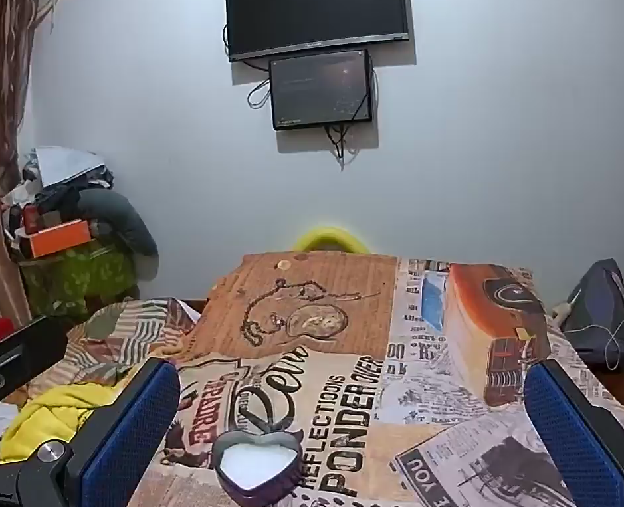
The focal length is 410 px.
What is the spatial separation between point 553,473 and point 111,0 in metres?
2.406

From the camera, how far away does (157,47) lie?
1.670m

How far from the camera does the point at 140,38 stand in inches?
65.89

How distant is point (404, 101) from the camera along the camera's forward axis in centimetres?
150.1

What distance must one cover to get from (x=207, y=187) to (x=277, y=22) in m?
0.782

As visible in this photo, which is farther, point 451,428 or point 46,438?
point 46,438

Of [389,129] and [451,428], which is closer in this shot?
[451,428]

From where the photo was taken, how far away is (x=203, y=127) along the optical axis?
67.92 inches

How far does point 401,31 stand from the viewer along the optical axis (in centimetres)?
136.2

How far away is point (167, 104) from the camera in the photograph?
1.734 metres

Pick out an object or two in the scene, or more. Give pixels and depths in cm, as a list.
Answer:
- cloth-covered table (494, 315): 78.6 cm
- bag (604, 309): 129.4 cm

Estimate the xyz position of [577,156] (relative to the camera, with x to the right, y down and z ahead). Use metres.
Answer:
(1.067, -0.397, 1.382)

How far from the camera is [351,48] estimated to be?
1435mm

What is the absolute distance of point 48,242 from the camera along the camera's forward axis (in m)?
1.487

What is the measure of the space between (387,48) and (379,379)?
132.9cm

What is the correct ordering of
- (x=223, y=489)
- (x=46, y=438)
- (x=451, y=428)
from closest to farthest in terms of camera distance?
(x=223, y=489) → (x=451, y=428) → (x=46, y=438)

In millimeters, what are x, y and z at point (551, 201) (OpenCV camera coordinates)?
(971, -215, 1464)

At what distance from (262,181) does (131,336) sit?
33.79 inches
